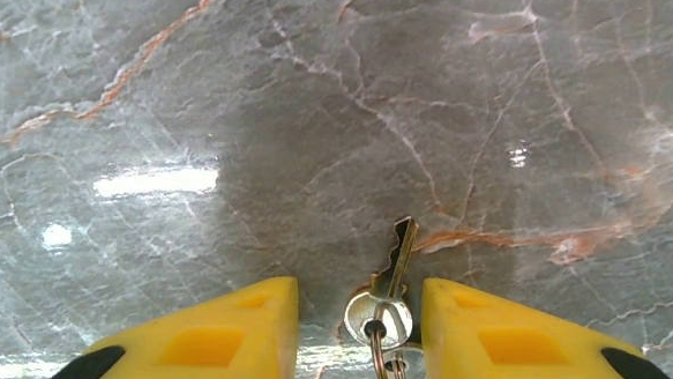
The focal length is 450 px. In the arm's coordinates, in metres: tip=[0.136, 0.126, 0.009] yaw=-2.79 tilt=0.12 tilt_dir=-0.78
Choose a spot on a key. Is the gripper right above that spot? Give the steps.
Key: pixel (394, 266)
Going straight down, the gripper lands at: (363, 299)
Gap right in the picture: about 0.007 m
Gap up in the picture: about 0.009 m
Picture right, in the arm's axes = (cos(yaw), sin(yaw)) = (cos(-2.79), sin(-2.79)) = (-0.939, -0.344)
Picture up, in the arm's axes = (-sin(yaw), cos(yaw)) = (0.344, -0.939)
Move = gap right * picture right + gap up * picture up = 0.007 * (-0.939, -0.344) + 0.009 * (0.344, -0.939) = (-0.003, -0.011) m
New position = tip + move = (0.136, 0.126) + (-0.003, -0.011) = (0.133, 0.115) m
Length of the move = sqrt((-0.003)^2 + (-0.011)^2) = 0.011 m
Lined up (within 0.02 m)? 0.011 < 0.02, so yes
